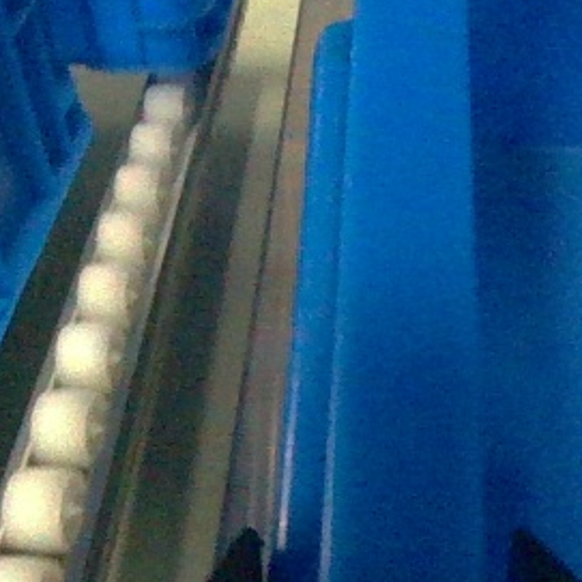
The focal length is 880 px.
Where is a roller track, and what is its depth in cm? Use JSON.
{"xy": [74, 479], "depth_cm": 31.6}
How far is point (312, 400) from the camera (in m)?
0.09
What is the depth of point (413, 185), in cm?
9.5
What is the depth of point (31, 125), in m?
0.37
